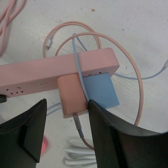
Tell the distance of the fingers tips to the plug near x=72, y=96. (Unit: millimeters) Looks like 10 mm.
